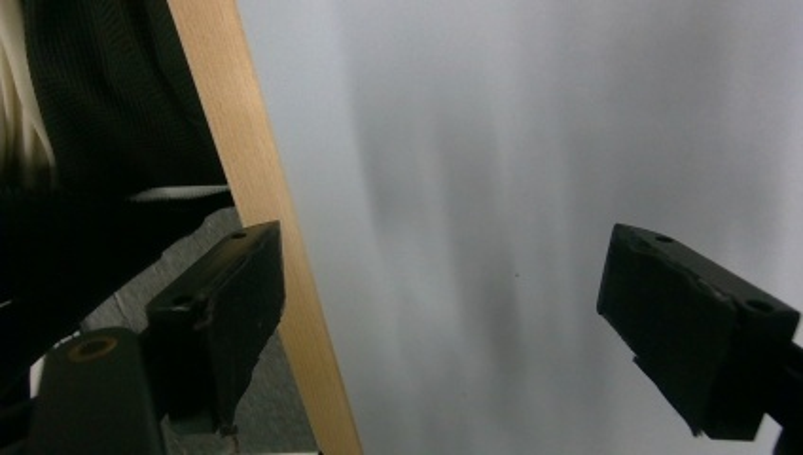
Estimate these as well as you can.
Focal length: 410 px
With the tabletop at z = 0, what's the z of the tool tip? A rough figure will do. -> 4 centimetres.
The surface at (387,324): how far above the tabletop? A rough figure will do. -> 0 centimetres.
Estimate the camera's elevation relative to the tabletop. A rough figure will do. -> 15 centimetres.
